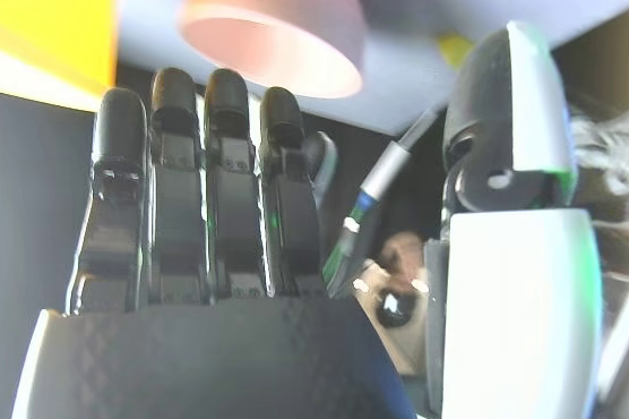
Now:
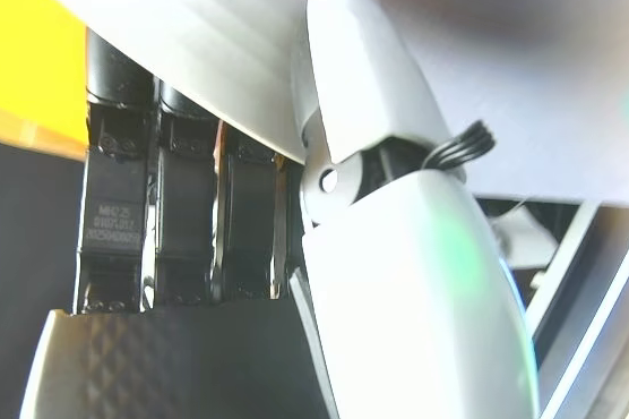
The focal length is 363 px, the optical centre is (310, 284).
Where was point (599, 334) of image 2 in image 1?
out of view
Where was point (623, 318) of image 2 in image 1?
out of view
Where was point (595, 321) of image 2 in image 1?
out of view
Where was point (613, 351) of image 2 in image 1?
out of view
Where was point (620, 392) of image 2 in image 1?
out of view
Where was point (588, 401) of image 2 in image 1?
out of view
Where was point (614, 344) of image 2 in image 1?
out of view
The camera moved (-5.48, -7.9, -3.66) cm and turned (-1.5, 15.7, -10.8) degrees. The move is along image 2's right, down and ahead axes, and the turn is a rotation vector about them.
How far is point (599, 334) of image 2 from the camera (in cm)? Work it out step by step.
In image 1: out of view, so can't triangulate
Depth ≈ 43.5 cm
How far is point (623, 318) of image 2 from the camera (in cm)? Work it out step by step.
In image 1: out of view, so can't triangulate
Depth ≈ 41.8 cm
